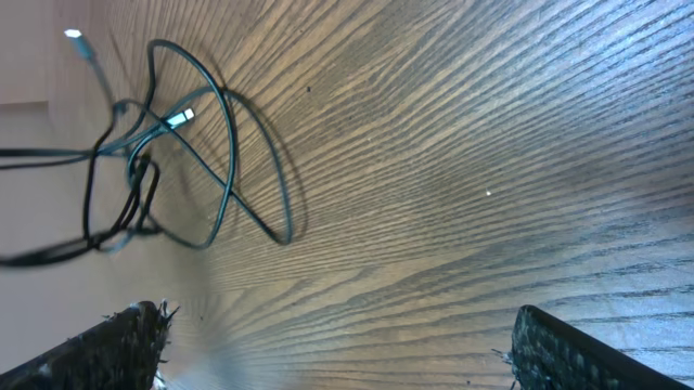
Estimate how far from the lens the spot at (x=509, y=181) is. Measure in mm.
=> 136 millimetres
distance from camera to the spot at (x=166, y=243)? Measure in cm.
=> 48.1 centimetres
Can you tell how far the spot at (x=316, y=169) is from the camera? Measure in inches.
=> 8.5 inches
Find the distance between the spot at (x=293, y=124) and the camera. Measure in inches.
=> 8.5 inches
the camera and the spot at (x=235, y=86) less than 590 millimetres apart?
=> yes
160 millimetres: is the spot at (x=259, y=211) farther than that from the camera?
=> yes
